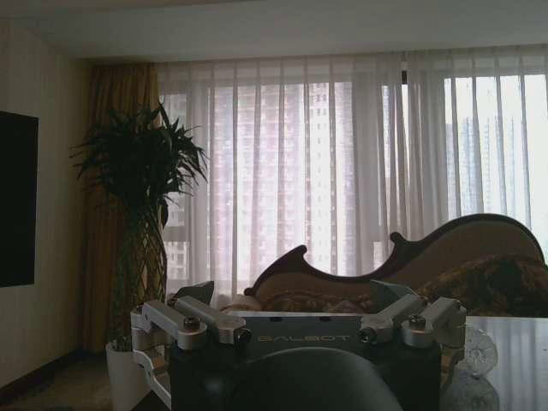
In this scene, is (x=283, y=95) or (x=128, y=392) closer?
(x=128, y=392)

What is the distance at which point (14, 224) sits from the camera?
177.4 centimetres

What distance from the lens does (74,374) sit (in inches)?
89.49

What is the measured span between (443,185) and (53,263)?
9.295 feet

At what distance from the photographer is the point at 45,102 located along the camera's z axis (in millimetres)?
2195

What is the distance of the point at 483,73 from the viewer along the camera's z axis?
2534mm

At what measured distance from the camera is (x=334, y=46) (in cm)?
237.9

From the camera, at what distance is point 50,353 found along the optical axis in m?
2.270

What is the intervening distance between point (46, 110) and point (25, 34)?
1.459ft

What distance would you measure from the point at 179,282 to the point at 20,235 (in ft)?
3.596

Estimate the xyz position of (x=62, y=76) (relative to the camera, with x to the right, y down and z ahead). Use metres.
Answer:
(-1.494, -0.923, 2.346)

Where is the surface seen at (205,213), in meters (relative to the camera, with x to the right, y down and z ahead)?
(-0.551, 0.041, 2.651)

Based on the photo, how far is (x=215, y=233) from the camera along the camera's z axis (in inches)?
103.25

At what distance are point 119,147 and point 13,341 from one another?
1330mm

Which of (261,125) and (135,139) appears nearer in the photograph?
(135,139)

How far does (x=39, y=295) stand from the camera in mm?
2174

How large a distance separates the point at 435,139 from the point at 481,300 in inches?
53.66

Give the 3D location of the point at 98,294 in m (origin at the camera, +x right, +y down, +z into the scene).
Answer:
(-1.326, 0.648, 2.505)

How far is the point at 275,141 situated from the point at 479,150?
5.006ft

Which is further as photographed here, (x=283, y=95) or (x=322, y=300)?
(x=283, y=95)

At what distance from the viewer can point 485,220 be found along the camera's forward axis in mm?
1882
